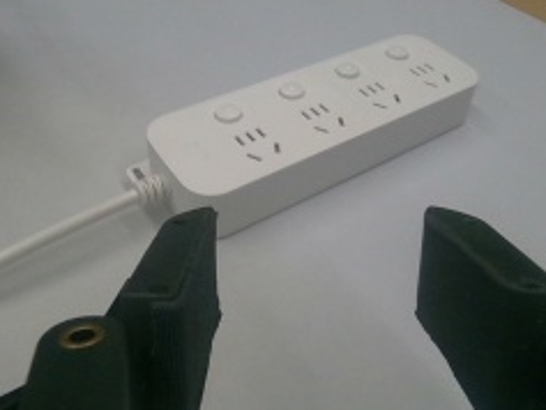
Depth estimate for the power strip seen at (312, 130), please. Answer in centimetres. 26.5 centimeters.
Give me the difference in range between the point at (482, 210) and the point at (489, 397), the first being farther. Answer in centimetres. 20.2 centimeters.
Looking at this photo, is the point at (187, 360) or the point at (397, 224) farther from where the picture was taken? The point at (397, 224).
the point at (233, 70) vs the point at (422, 90), which is further away The point at (233, 70).
How far away from the viewer does the point at (91, 261) sit in centimetres? 23.7 centimeters.
